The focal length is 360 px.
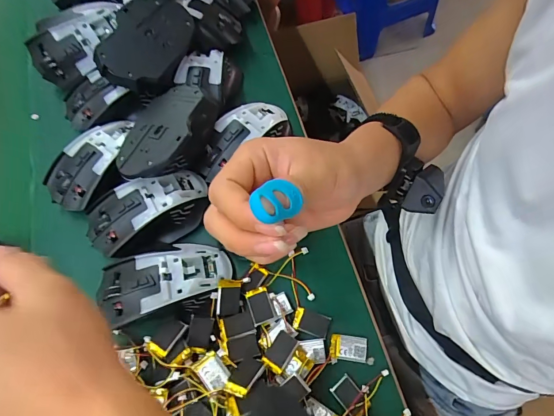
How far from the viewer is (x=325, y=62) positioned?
1.14 m

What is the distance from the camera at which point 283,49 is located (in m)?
1.01

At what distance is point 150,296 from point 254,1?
411 millimetres

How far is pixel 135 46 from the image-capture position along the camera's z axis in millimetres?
403

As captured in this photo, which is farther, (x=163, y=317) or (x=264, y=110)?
(x=264, y=110)

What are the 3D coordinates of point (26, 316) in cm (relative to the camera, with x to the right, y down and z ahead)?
(-11.3, 4.9, 17.1)

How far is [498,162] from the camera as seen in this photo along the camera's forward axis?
0.877 feet

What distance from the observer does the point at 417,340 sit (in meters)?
0.41

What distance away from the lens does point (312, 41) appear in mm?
1019

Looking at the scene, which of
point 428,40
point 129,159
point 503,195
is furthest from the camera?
point 428,40

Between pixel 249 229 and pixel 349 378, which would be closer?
pixel 249 229

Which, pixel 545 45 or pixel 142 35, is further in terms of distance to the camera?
pixel 142 35

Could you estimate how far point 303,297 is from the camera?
1.083 feet

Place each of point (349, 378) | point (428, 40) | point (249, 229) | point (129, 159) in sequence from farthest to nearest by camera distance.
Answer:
point (428, 40) > point (129, 159) > point (349, 378) > point (249, 229)

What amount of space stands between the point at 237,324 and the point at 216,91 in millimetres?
251

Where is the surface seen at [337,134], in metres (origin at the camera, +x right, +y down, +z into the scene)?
(0.155, -0.187, 0.893)

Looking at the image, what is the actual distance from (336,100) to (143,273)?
879 mm

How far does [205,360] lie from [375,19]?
52.12 inches

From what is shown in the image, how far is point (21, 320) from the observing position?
16.9 centimetres

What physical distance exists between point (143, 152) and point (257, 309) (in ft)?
0.60

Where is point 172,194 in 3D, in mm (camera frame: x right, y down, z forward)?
(-100, -13, 352)

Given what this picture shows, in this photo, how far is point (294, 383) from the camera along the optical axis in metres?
0.29
